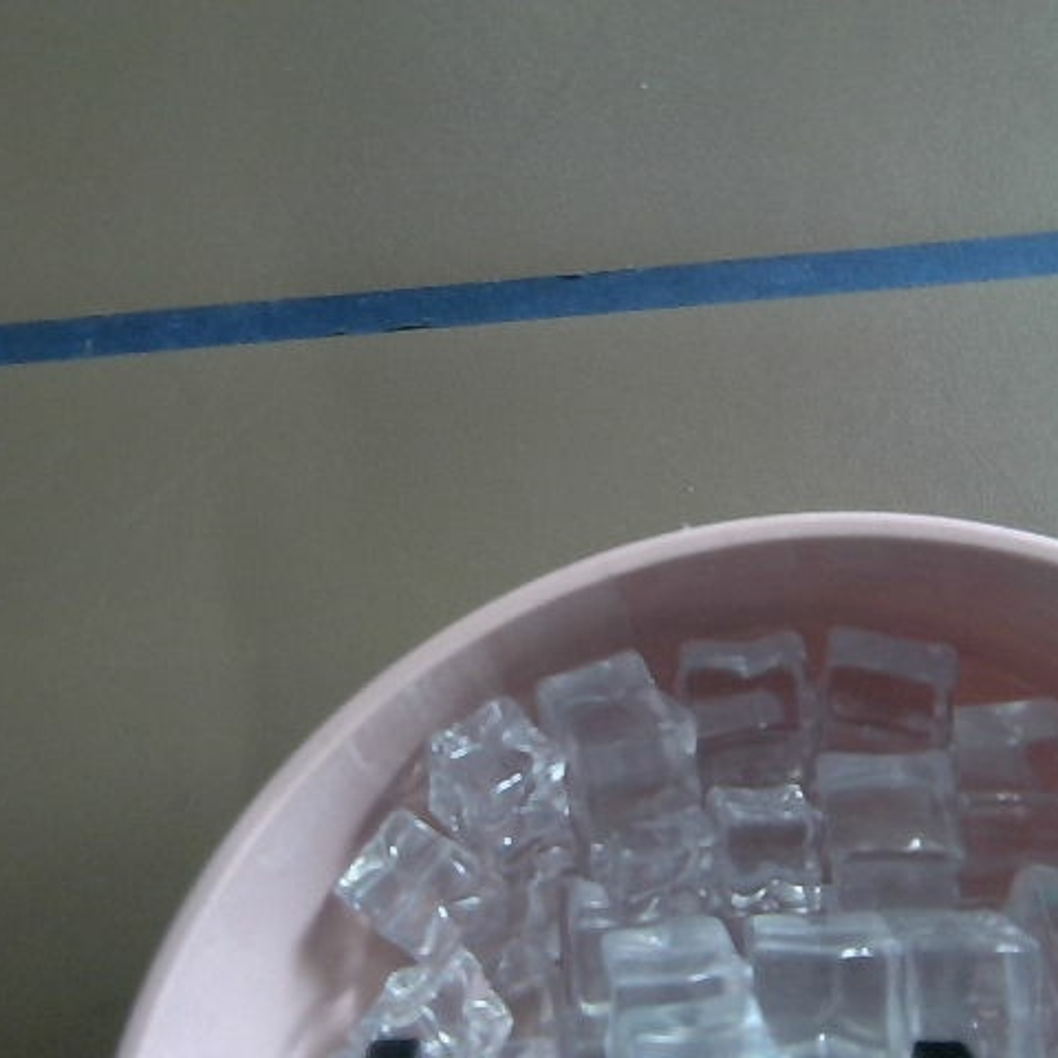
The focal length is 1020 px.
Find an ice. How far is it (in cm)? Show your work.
Location: (889, 803)
Edges: (887, 755), (892, 907)
Span in the image = √((892 − 887)² + (907 − 755)²) = 152 px
Physical span ≈ 2.6 cm
Depth = focal length × physical span ÷ span in the image = 1020 × 2.6 ÷ 152 = 17.4 cm
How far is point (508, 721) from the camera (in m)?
0.179
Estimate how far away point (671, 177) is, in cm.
24.2
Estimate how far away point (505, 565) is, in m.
0.237
